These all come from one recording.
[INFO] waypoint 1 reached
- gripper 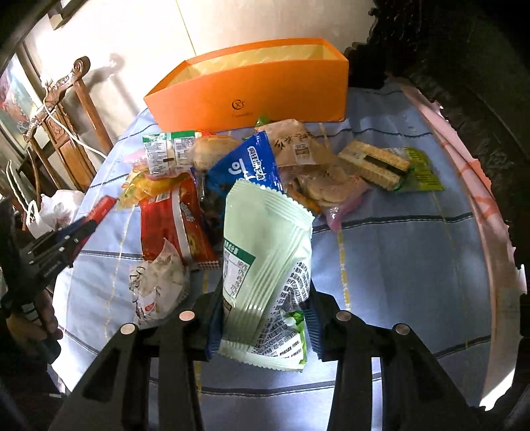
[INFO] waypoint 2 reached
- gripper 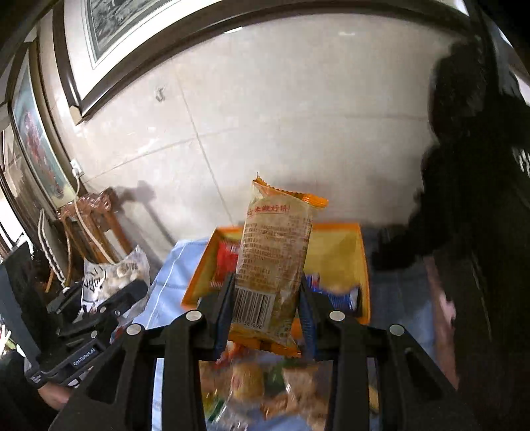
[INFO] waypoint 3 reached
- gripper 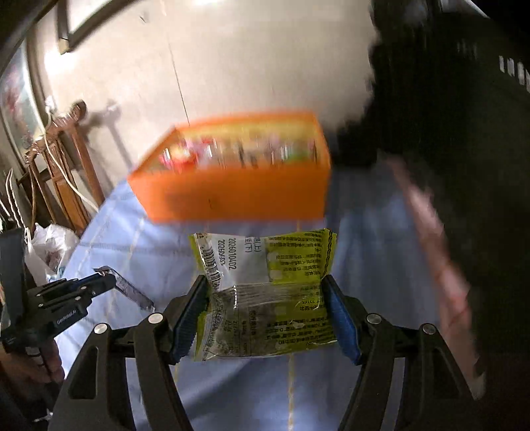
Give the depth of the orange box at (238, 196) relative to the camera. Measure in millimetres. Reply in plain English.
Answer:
Estimated at 302 millimeters.
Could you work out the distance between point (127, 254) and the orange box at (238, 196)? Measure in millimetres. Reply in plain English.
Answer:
They're about 246 millimeters apart.
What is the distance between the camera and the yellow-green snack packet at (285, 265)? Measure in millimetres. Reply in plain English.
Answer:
Roughly 109 millimeters from the viewpoint.
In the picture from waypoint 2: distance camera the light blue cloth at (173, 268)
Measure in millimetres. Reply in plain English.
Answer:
The camera is 577 millimeters from the light blue cloth at (173, 268).
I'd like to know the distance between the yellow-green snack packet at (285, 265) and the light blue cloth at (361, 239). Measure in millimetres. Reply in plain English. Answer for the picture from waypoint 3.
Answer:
240 millimeters or so.
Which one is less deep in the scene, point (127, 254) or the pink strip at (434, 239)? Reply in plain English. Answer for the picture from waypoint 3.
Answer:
It's the pink strip at (434, 239).
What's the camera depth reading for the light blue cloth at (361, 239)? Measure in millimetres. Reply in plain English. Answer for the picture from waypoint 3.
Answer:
302 millimeters.
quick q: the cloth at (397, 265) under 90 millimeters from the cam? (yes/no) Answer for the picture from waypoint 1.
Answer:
No
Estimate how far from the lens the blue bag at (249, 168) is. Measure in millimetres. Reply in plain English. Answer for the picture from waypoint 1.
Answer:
It's roughly 180 millimeters from the lens.
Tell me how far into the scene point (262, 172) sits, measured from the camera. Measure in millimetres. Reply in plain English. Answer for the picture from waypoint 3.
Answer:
265 millimeters.
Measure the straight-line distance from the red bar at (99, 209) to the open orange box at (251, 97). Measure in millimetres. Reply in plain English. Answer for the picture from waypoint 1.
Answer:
Estimated: 274 millimeters.
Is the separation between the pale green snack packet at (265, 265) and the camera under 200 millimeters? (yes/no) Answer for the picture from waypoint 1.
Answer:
Yes
